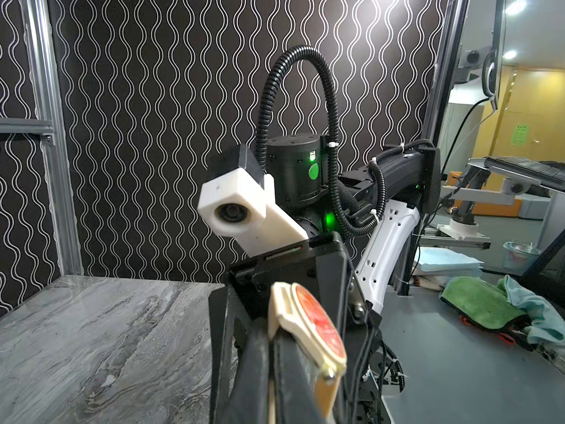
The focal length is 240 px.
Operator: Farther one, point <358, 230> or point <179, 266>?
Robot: That's point <179, 266>.
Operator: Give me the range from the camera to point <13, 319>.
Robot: It's roughly 52.6cm from the lens.
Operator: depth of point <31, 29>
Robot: Its depth is about 54.1cm.
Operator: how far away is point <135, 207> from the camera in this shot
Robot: 70.3cm or so.
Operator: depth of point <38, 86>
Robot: Somewhere near 57.6cm.
